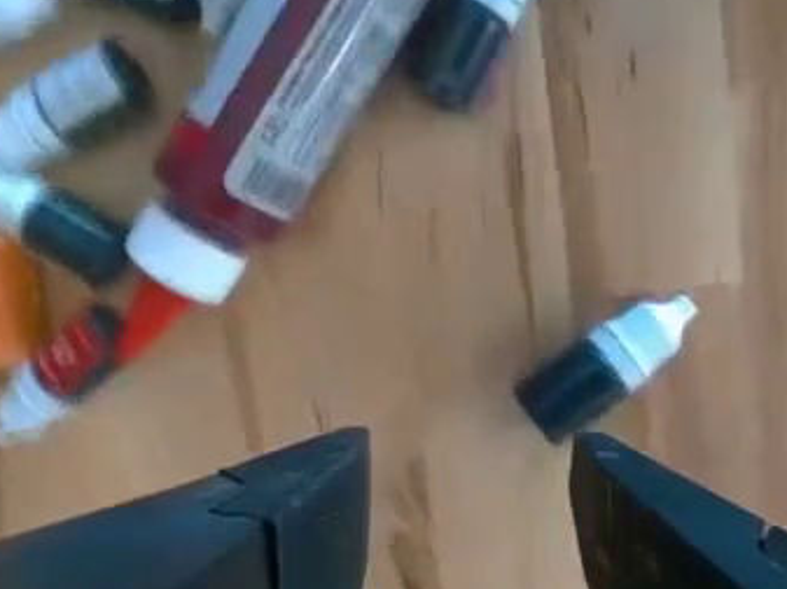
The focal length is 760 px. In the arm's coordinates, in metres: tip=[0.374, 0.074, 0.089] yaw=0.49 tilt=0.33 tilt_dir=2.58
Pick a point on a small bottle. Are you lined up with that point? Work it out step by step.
Small bottle: pixel (615, 361)
Where the gripper would land: (509, 376)
Error right in the picture ~ 0.026 m
Error up in the picture ~ 0.006 m
Picture right, in the arm's axes = (cos(yaw), sin(yaw)) = (cos(0.49), sin(0.49)) = (0.882, 0.471)
Picture up, in the arm's axes = (-sin(yaw), cos(yaw)) = (-0.471, 0.882)
Move = error right * picture right + error up * picture up = 0.026 * (0.882, 0.471) + 0.006 * (-0.471, 0.882) = (0.020, 0.018) m
New position = tip + move = (0.374, 0.074) + (0.020, 0.018) = (0.394, 0.092) m
Length of the move = sqrt(0.020**2 + 0.018**2) = 0.027 m
Lined up (within 0.02 m)? 0.027 >= 0.02, so no
